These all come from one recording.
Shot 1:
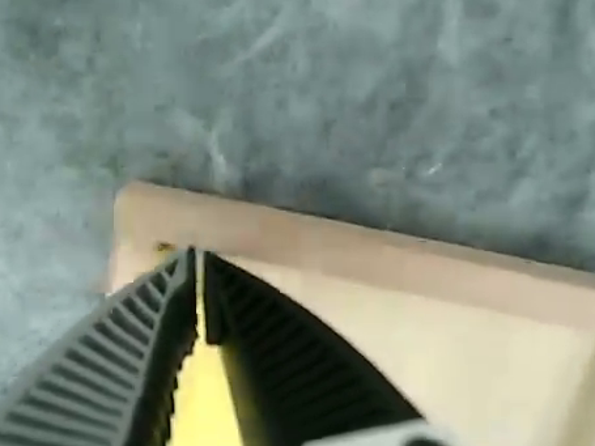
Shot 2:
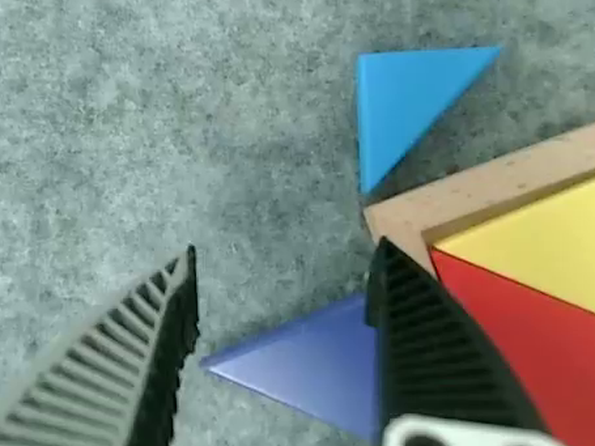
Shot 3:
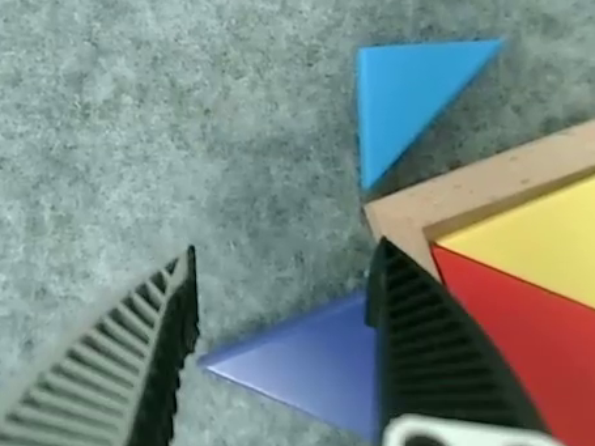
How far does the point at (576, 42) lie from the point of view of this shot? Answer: Roughly 6.1 inches.
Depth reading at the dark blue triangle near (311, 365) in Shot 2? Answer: Roughly 5.9 inches.
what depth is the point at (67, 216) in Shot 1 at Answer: Roughly 5.0 inches.
